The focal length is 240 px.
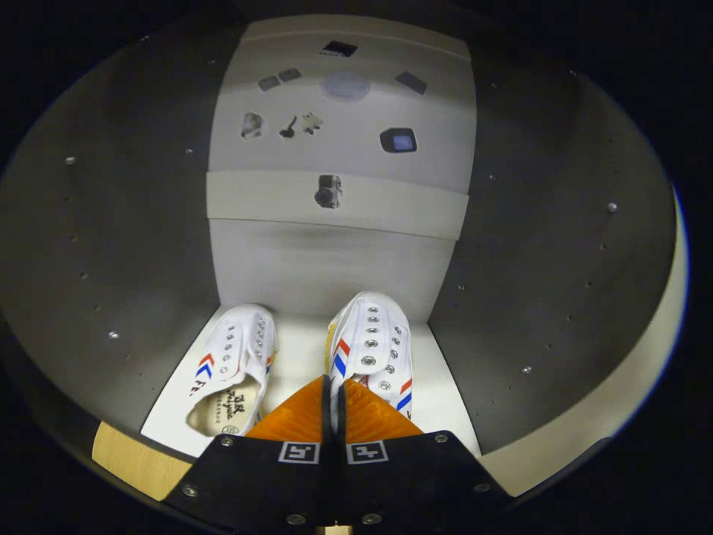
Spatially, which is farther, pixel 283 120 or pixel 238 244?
pixel 238 244

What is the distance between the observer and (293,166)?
0.919ft

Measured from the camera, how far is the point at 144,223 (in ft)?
0.536

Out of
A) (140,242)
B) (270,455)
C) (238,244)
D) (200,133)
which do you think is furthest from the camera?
(238,244)

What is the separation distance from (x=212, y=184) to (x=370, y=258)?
0.254 meters

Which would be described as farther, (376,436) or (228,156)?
(228,156)

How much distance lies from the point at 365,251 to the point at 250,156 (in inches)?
8.56

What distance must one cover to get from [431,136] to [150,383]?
1.571ft

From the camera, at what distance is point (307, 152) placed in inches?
10.80

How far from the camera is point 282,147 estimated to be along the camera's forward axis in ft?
0.879

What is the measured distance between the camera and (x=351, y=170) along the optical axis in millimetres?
288

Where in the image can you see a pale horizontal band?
(402,203)

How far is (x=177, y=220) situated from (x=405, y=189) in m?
0.288

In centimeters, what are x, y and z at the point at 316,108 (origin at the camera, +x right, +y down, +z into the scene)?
(-4.5, -23.7, 24.7)

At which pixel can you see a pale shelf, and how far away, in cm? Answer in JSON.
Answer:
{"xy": [298, 357], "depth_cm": 29.7}

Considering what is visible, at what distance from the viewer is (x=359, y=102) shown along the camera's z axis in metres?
0.247

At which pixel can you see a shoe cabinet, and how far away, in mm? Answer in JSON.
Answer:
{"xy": [135, 245], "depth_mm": 154}

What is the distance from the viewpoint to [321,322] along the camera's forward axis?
0.374 meters

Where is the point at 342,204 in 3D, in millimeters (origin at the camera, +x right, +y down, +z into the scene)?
(-18, -94, 306)

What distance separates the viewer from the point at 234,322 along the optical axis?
0.265 metres
